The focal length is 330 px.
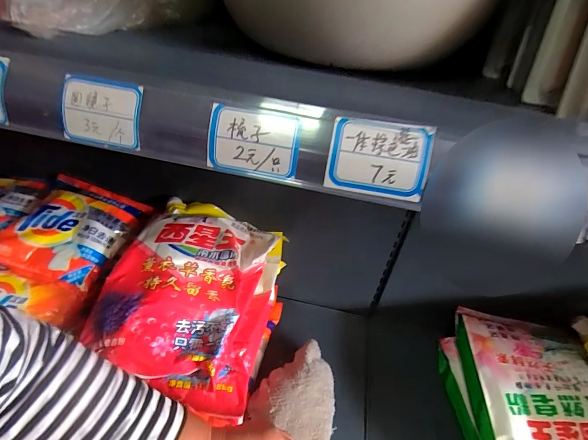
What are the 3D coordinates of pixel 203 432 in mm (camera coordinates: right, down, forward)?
(-91, 212, 324)

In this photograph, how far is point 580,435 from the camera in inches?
18.85

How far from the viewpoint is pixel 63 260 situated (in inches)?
20.98

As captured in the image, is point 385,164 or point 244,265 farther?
point 244,265

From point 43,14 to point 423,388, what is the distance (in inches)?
29.37

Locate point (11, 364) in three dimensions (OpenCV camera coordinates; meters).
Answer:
(-0.210, 0.108, 0.242)

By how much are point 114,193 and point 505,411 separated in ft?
2.516

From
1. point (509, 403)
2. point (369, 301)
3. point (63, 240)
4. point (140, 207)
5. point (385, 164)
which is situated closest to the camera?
point (385, 164)

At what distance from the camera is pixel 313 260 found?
688 mm

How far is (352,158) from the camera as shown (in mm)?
183

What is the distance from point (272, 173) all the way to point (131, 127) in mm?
88

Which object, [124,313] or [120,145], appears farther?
[124,313]

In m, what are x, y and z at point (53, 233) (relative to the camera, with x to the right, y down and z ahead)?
(-0.413, 0.023, 0.561)

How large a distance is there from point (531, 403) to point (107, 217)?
0.765m

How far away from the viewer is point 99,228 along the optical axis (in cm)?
57.3

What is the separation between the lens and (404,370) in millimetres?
663

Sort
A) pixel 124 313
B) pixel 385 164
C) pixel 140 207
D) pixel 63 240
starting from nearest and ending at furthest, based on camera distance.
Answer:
pixel 385 164 < pixel 124 313 < pixel 63 240 < pixel 140 207

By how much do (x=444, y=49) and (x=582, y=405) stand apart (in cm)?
59.2

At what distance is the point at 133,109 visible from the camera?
0.191 meters

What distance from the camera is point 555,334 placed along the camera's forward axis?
0.612 m

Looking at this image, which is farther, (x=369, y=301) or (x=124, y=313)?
(x=369, y=301)

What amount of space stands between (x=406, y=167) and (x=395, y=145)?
13 millimetres

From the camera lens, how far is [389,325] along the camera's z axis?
0.701 meters
